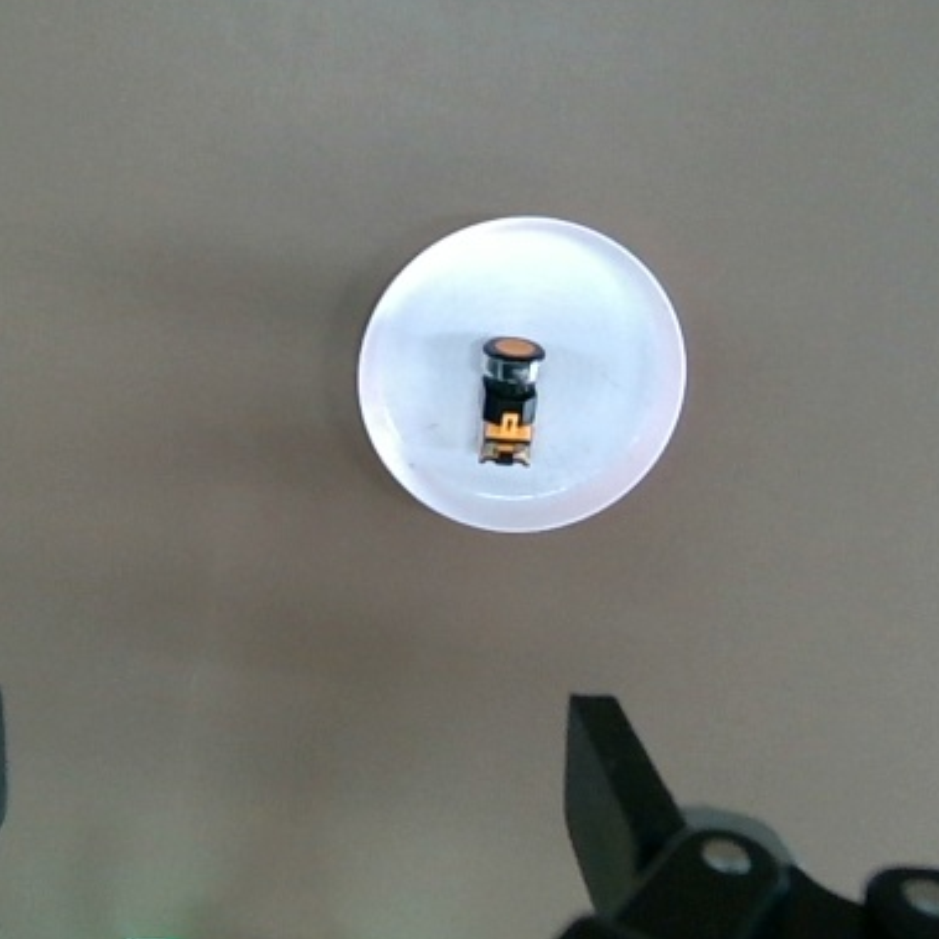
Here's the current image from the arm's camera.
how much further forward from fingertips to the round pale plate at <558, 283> about 39 cm
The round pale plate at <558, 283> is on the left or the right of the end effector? right
